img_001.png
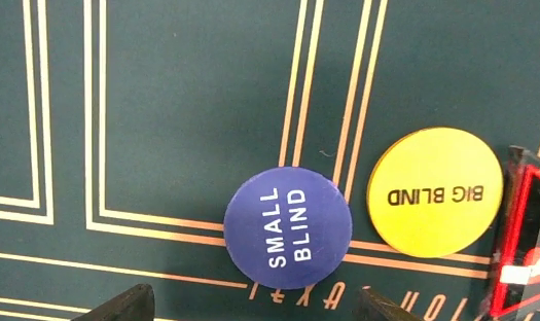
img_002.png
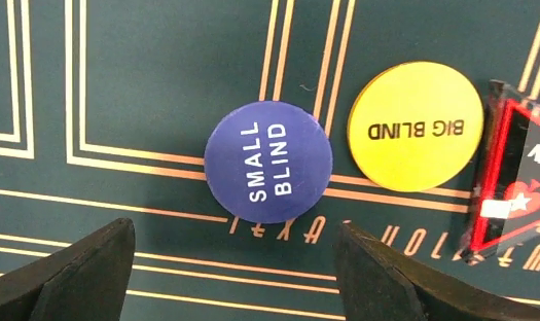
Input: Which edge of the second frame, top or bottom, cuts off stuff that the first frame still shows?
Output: top
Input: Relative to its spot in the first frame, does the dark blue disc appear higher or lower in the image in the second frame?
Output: higher
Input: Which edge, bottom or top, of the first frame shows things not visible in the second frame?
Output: top
